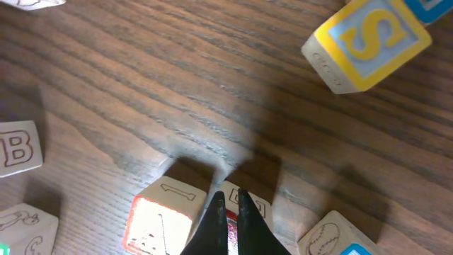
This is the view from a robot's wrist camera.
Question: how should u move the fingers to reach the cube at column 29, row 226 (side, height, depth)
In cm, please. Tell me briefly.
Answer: Go 11.6 cm left, 3.9 cm down and 2.6 cm forward.

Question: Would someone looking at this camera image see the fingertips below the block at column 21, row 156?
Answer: Yes.

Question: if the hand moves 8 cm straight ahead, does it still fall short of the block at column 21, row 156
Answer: no

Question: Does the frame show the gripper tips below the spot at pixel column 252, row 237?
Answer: No.

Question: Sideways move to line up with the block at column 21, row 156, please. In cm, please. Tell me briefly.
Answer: 12.0 cm left to line up with the block at column 21, row 156.

